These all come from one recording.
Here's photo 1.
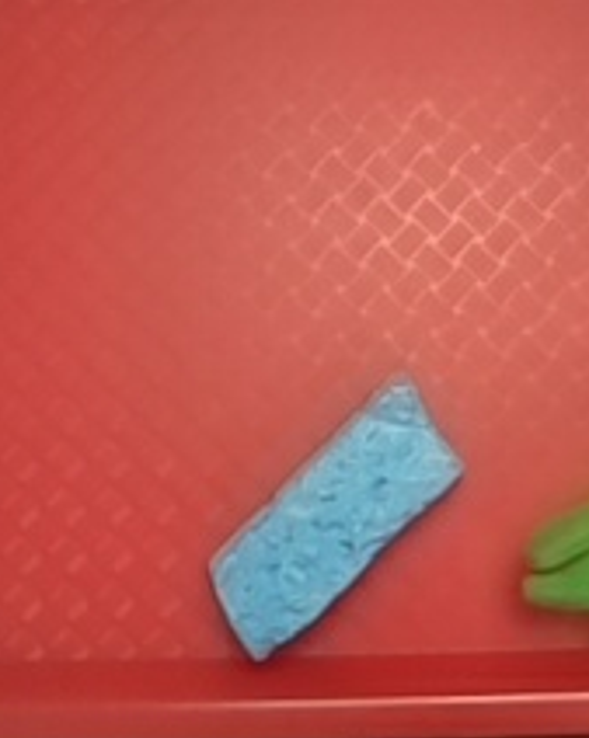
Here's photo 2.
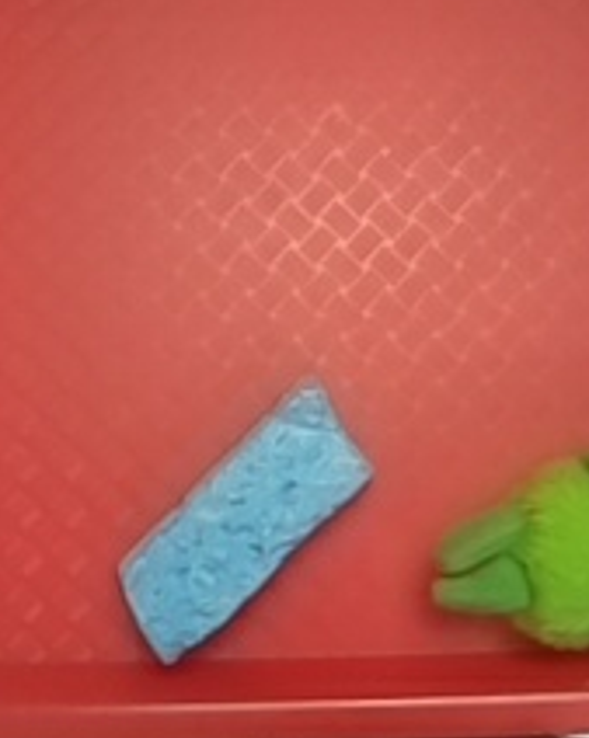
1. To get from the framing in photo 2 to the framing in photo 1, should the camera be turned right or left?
Left
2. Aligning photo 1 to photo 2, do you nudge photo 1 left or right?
Left
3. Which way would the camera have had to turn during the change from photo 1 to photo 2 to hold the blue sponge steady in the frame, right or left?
Left
